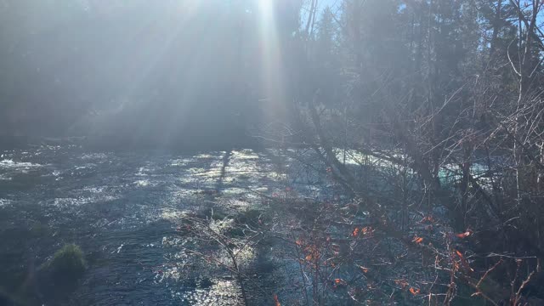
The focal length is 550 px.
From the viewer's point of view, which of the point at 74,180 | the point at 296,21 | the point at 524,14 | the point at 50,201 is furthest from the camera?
the point at 74,180

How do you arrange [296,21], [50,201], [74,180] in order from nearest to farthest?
1. [296,21]
2. [50,201]
3. [74,180]

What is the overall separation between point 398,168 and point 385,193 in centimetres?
62

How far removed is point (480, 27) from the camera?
8062 mm

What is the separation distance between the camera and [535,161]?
16.9 feet

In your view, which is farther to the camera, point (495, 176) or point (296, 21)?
point (296, 21)

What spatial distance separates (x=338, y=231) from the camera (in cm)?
740

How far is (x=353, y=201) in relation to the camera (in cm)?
807

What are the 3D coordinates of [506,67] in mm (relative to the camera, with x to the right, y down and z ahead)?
(3017, -1100, 7145)

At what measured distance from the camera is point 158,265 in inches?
339

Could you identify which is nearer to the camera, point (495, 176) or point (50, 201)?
point (495, 176)

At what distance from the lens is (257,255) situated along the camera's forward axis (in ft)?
29.7

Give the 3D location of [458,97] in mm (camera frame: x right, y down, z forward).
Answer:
(2423, -723, 7203)

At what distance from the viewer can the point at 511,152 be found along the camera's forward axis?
590cm

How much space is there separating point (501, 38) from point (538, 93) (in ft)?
4.07

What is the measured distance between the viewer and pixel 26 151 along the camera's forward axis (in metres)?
22.4

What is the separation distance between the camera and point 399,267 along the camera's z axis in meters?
6.78

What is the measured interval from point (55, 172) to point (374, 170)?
1279 cm

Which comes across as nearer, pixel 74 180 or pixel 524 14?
pixel 524 14

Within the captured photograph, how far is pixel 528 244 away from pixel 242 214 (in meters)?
6.50

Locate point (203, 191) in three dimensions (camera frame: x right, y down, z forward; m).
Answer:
(-1.81, 1.02, 14.69)

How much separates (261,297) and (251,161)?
14687 mm

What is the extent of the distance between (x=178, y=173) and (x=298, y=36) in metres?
8.89
